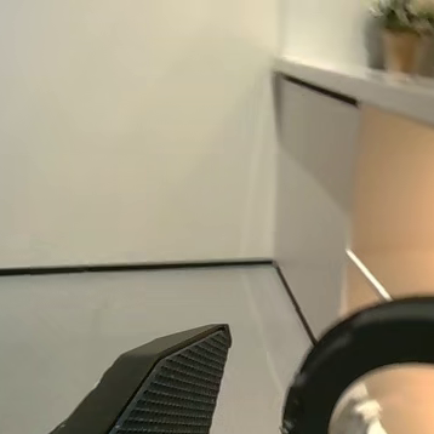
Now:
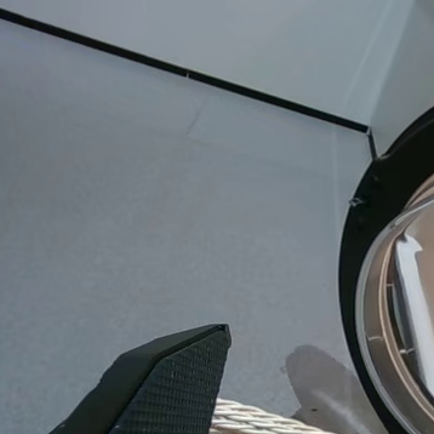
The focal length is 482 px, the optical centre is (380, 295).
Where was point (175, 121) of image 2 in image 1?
[84, 327]
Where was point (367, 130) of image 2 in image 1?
[273, 262]
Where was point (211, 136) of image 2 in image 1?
[125, 328]
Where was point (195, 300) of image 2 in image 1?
out of view
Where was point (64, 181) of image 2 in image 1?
out of view
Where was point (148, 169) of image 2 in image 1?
[71, 392]
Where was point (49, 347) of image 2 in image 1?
out of view
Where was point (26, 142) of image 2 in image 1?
out of view
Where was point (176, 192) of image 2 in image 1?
hidden
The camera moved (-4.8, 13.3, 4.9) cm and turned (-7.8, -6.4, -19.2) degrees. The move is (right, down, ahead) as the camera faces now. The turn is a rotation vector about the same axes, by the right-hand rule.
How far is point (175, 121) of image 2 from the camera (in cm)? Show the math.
Same point in image 1: (84, 327)
Lens distortion: too large to triangulate
Depth ≈ 124.1 cm
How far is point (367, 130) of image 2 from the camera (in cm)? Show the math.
Same point in image 1: (273, 262)
Lens distortion: small
Without the rotation = (273, 262) rotated by (7.8, 6.4, 19.2) degrees = (353, 172)
Parallax in y = 172 - 130 = 42 px
Pixels from centre = 172 - 295 = -123 px
Depth = (focal length * move down - pixels from centre * move ahead) / parallax = (482 * 13.3 - (-123) * 4.9) / 42 = (6410.6 - (-602.7)) / 42 = 7013.3 / 42 = 167.0 cm
